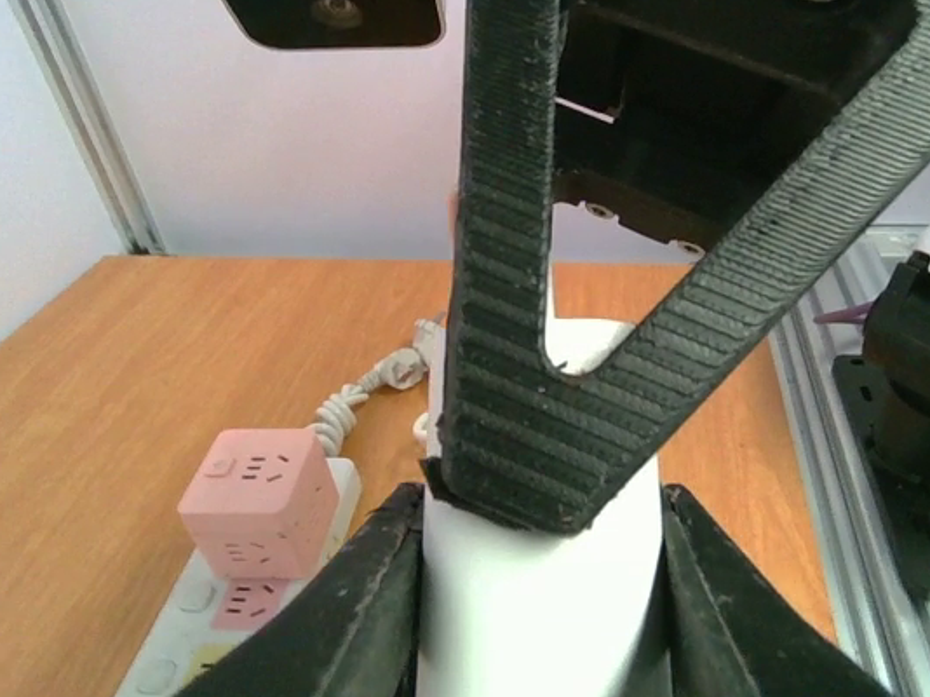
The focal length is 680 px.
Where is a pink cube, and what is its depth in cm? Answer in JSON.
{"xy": [256, 506], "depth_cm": 34.9}
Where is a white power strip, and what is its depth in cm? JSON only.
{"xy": [209, 614], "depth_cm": 36.3}
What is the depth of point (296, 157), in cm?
72.1
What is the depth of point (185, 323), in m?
0.638
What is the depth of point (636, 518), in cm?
7.8
